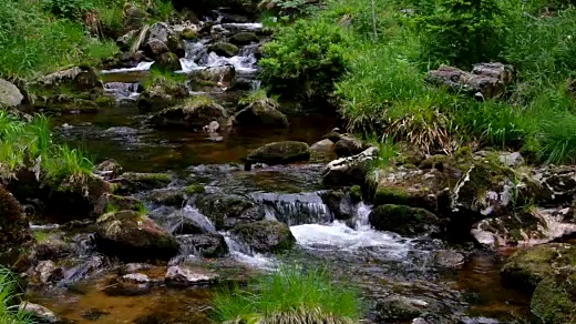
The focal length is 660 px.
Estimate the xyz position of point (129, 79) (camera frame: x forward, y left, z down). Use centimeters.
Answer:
(1657, 402, -208)

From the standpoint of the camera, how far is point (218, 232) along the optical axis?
8.15m

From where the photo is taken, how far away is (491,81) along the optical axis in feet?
35.1

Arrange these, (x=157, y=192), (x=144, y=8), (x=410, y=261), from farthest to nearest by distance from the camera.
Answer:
(x=144, y=8)
(x=157, y=192)
(x=410, y=261)

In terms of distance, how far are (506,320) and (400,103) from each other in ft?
17.4

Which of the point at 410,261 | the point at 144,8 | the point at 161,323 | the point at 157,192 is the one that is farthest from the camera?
the point at 144,8

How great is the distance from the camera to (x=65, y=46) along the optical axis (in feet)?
55.1

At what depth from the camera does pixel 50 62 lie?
50.8ft

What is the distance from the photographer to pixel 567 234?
7884 mm

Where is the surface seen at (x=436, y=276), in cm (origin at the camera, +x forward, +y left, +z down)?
(703, -158, 121)

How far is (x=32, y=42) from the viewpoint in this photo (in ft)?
50.5

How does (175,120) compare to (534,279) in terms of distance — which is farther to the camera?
(175,120)

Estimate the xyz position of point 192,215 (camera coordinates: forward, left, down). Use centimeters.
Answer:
(833, 121, 68)

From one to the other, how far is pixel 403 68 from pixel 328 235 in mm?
4518

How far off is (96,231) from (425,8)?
843 centimetres

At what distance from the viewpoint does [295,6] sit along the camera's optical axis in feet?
63.5

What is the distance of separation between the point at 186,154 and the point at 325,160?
7.73 feet

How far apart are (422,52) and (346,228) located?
5.11 meters

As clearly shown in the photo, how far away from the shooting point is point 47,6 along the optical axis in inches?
720

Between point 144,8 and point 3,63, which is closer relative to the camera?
point 3,63

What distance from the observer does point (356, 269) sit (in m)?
7.26

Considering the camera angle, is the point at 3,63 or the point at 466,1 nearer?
the point at 466,1

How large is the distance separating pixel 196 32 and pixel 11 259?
1715cm
